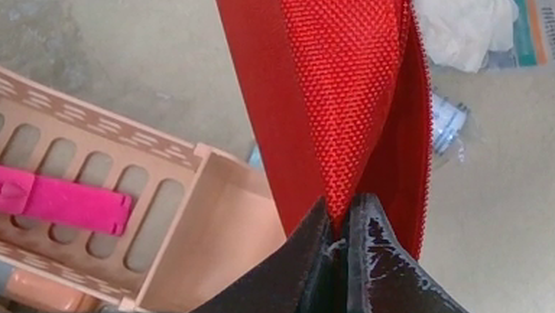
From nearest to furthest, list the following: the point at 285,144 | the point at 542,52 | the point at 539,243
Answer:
the point at 285,144 → the point at 539,243 → the point at 542,52

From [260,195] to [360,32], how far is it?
0.894 feet

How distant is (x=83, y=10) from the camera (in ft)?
1.422

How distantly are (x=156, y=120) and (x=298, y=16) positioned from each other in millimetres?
299

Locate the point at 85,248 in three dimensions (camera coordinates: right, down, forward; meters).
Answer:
(-0.110, 0.053, 0.396)

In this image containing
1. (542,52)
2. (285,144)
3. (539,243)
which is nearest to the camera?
(285,144)

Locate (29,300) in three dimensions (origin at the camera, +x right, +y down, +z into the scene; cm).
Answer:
(-13.3, 7.8, 37.4)

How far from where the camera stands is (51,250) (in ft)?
1.299

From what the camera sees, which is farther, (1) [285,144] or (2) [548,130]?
(2) [548,130]

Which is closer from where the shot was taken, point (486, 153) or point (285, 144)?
point (285, 144)

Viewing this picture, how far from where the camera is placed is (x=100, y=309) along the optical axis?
1.259 feet

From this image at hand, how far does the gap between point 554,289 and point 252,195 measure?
0.673 feet

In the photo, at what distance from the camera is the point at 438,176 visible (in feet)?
1.329

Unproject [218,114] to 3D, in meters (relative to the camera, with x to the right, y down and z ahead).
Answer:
(-0.036, -0.028, 0.417)

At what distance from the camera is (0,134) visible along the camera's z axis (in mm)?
411

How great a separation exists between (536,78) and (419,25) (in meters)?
0.094

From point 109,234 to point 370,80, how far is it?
30.1 centimetres

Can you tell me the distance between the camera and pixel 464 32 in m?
0.413

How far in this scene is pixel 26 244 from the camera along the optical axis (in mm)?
397

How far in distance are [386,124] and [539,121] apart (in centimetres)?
31.3

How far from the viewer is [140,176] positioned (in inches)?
16.02

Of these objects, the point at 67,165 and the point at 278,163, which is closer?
the point at 278,163

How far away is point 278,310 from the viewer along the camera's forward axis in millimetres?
85
